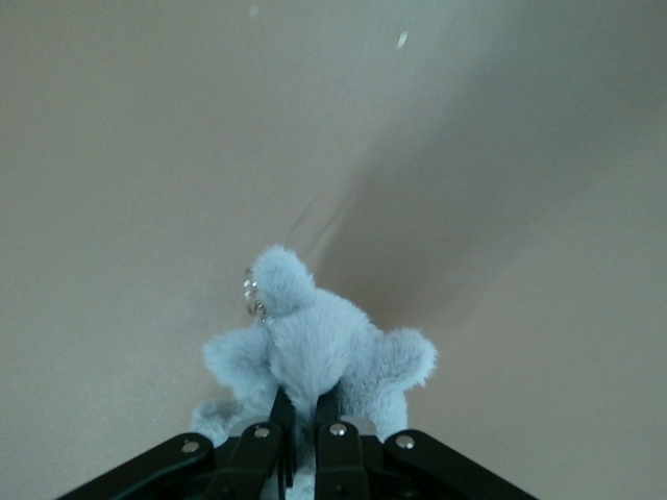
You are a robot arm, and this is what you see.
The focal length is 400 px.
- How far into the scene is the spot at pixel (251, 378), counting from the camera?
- Approximately 0.150 metres.
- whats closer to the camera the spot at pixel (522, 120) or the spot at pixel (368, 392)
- The nearer one is the spot at pixel (368, 392).
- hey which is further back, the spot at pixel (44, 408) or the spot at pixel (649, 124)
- The spot at pixel (44, 408) is further.
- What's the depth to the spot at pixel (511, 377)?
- 0.264 metres, roughly.
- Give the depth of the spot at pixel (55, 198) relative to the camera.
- It's about 0.249 metres away.
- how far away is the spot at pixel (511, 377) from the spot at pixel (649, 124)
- Estimated: 0.173 metres.
